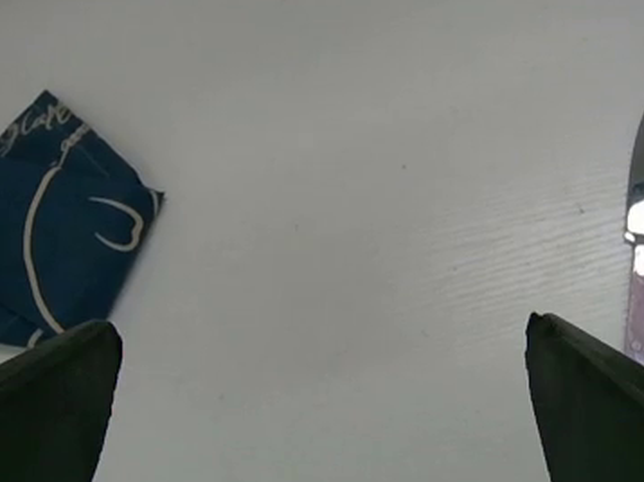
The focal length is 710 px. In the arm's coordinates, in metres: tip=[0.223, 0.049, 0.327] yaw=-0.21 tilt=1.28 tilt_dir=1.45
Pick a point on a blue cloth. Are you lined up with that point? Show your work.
Blue cloth: pixel (31, 227)
Where the gripper would land if it went straight down: (494, 460)
Error right in the picture ≈ -0.311 m
Error up in the picture ≈ 0.170 m
Picture right, in the arm's axes = (cos(yaw), sin(yaw)) = (cos(-0.21), sin(-0.21)) = (0.978, -0.208)
Picture up, in the arm's axes = (-sin(yaw), cos(yaw)) = (0.208, 0.978)
Move = error right * picture right + error up * picture up = -0.311 * (0.978, -0.208) + 0.170 * (0.208, 0.978) = (-0.269, 0.231) m
Goal = tip + move = (0.223, 0.049) + (-0.269, 0.231) = (-0.046, 0.280) m
Distance to move = sqrt((-0.269)^2 + 0.231^2) = 0.355 m
Lined up (within 0.02 m)? 0.355 >= 0.02, so no
